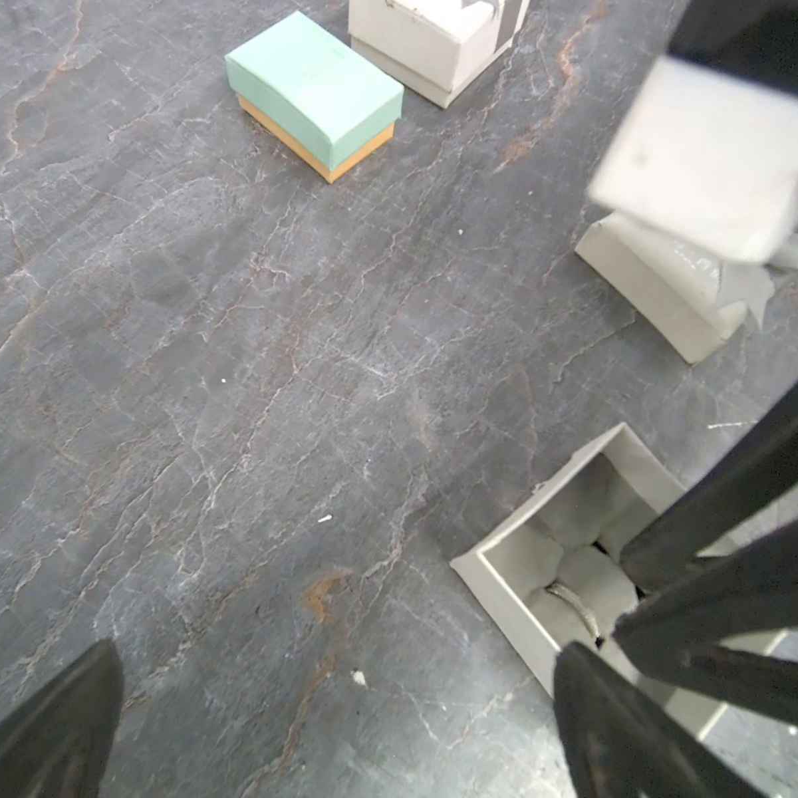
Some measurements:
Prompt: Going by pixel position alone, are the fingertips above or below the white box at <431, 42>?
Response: In the image, the fingertips are below the white box at <431, 42>.

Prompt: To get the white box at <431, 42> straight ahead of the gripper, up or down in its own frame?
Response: Go up.

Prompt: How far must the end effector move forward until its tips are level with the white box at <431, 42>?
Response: Approx. 9.0 in.

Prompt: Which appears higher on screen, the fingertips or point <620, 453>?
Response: In the 2D image, point <620, 453> appears higher than the fingertips.

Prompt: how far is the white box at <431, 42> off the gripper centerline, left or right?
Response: Just about 1.9 in right.

